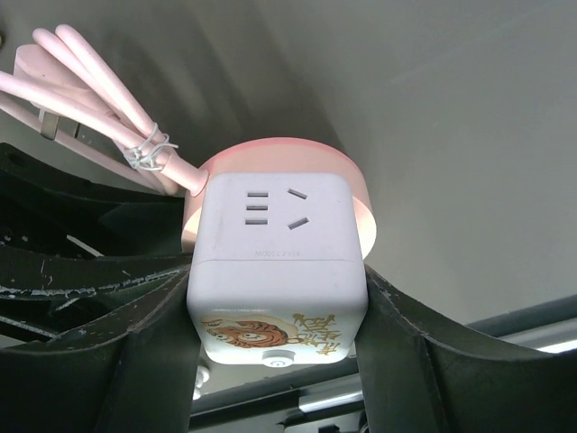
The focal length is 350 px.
From the camera's viewpoint, the farther of the point at (x=304, y=229) and the point at (x=162, y=182) is the point at (x=162, y=182).
The point at (x=297, y=385) has a depth from the camera of 32.9 centimetres.
In the real scene, the point at (x=304, y=229) and the point at (x=297, y=385) are separated by 26.4 centimetres, point to point.
From the camera's viewpoint, the closer of the point at (x=278, y=310) and the point at (x=97, y=241) is the point at (x=278, y=310).
In the depth comparison of the point at (x=212, y=265) and the point at (x=137, y=47), the closer one is the point at (x=212, y=265).
